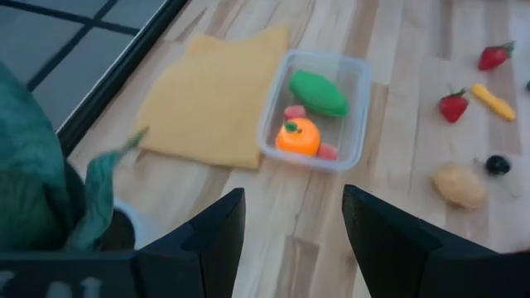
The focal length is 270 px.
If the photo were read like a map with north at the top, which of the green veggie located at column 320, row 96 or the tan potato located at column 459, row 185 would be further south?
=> the tan potato
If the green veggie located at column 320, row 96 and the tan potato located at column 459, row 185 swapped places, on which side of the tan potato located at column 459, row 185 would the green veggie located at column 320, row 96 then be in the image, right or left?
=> right
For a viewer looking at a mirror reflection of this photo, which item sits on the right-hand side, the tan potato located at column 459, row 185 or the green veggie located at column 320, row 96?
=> the green veggie
